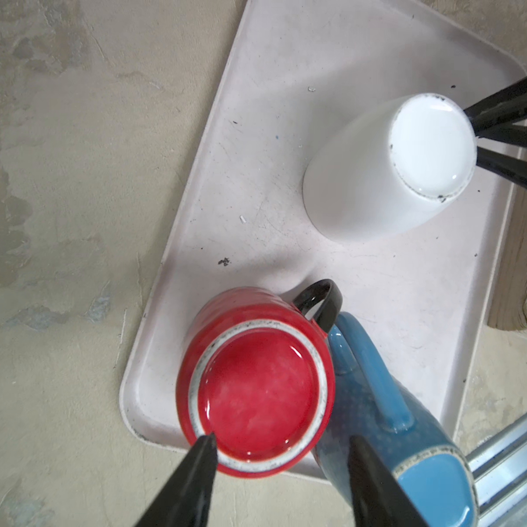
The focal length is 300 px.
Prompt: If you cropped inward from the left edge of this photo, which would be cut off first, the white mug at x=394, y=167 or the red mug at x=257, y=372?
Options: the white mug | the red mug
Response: the red mug

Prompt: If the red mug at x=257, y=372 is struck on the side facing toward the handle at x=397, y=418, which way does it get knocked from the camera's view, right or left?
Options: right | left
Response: left

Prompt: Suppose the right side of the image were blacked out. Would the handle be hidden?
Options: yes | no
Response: yes

